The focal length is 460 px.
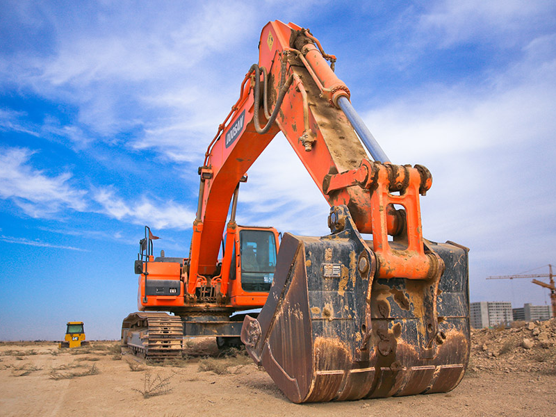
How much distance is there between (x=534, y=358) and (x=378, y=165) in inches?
166

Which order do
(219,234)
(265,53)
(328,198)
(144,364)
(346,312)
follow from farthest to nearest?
1. (219,234)
2. (144,364)
3. (265,53)
4. (328,198)
5. (346,312)

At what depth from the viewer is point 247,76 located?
21.7 ft

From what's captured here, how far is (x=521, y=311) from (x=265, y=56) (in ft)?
232

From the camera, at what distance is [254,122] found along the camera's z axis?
630 cm

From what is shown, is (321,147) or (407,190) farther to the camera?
(321,147)

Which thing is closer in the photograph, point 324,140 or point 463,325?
point 463,325

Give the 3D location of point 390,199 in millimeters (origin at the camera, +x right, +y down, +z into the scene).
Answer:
(881, -74, 3546)

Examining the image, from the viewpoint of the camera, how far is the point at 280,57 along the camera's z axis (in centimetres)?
547

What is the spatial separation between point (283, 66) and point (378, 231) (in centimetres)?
271

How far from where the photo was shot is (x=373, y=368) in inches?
131

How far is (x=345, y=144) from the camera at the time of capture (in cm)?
442

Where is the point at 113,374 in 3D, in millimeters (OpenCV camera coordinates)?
(-2340, 2360, 6507)

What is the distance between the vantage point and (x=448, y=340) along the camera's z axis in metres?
3.55

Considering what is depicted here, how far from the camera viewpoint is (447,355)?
11.6 ft

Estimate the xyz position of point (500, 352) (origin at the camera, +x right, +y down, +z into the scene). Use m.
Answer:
(3.12, 2.02, 6.36)

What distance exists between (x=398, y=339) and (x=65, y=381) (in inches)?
174

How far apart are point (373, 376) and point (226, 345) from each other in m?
7.16

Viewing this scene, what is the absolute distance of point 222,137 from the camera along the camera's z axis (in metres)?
8.12

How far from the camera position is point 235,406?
3608 millimetres

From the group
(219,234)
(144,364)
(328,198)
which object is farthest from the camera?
(219,234)

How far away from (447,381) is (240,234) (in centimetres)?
597

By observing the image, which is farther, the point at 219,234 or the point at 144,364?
the point at 219,234
